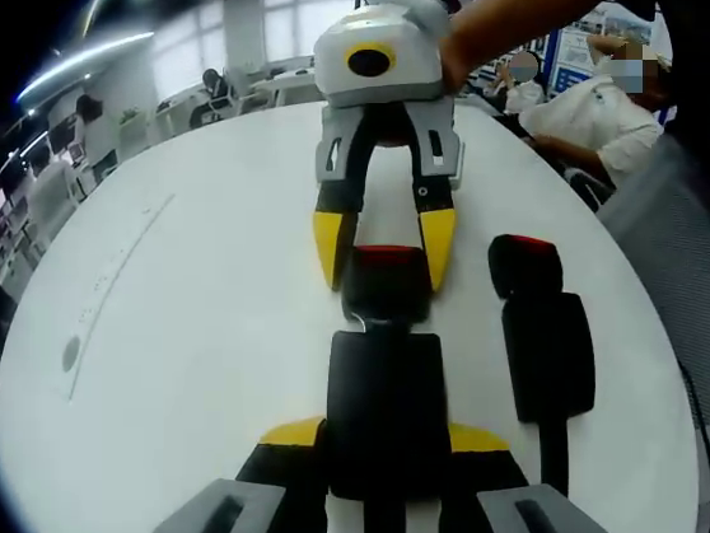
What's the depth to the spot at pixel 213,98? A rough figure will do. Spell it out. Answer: two hundred ninety-nine centimetres
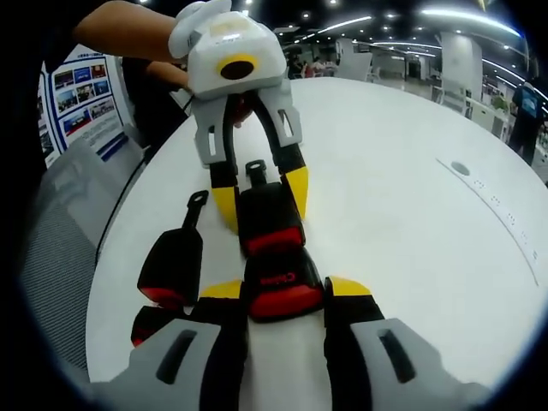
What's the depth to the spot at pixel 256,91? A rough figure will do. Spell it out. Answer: thirteen centimetres
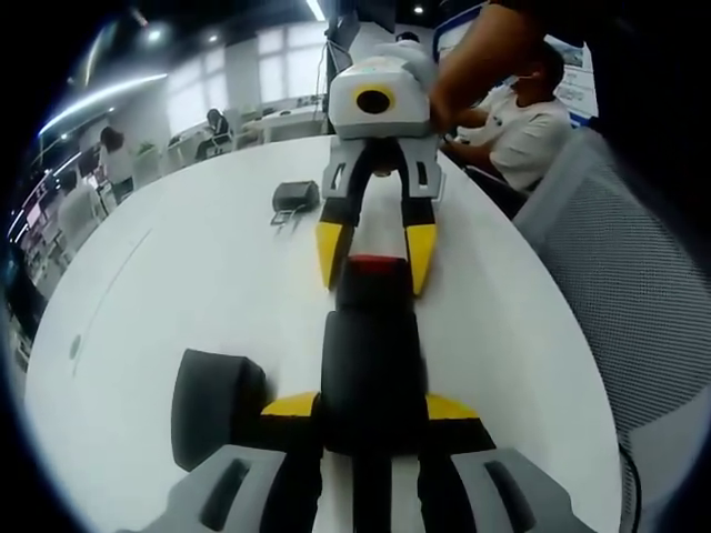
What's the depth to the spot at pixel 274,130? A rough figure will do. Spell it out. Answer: two hundred seven centimetres
